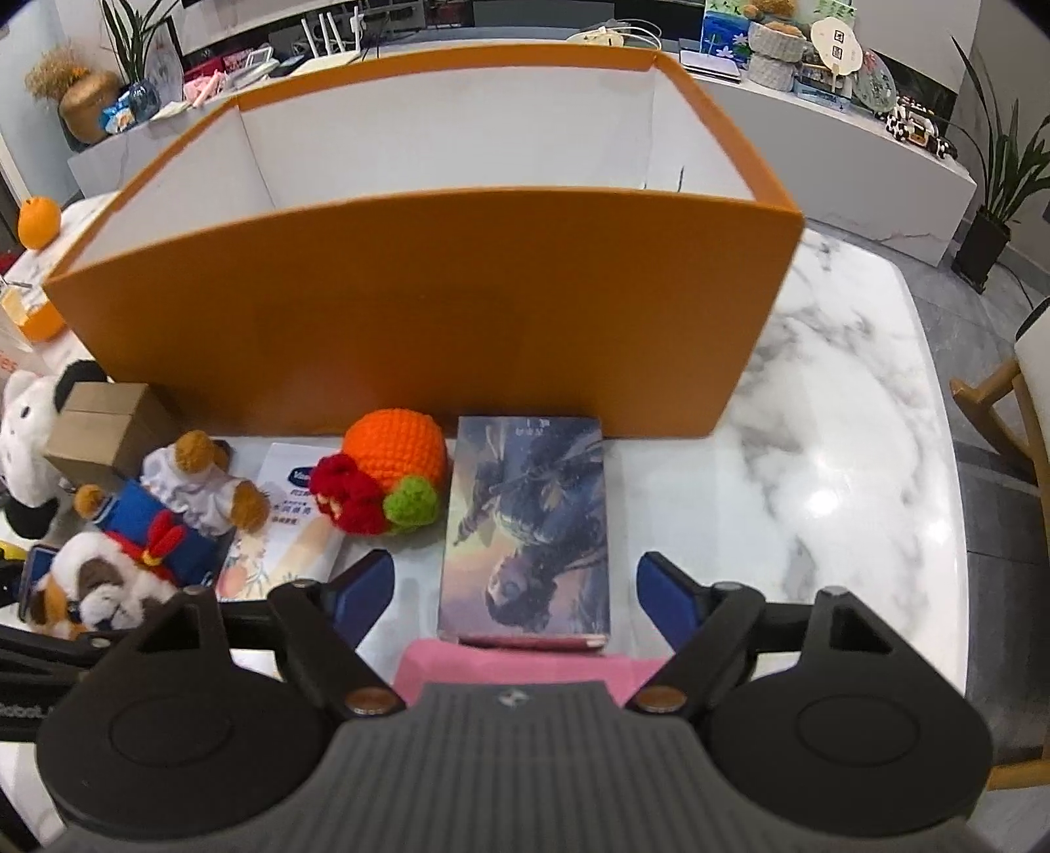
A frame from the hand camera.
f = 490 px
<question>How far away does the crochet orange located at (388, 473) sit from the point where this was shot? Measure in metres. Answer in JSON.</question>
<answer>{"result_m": 0.160}</answer>
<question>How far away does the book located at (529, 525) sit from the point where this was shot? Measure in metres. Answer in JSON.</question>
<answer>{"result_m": 0.161}</answer>
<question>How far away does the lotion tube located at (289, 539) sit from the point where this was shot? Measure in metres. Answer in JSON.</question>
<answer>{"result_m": 0.170}</answer>
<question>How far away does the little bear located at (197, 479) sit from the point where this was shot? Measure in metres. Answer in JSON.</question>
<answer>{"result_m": 0.157}</answer>
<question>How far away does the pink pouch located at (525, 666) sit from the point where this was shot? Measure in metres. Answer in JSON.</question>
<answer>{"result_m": 0.140}</answer>
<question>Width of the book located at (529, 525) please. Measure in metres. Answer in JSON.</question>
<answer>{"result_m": 0.054}</answer>
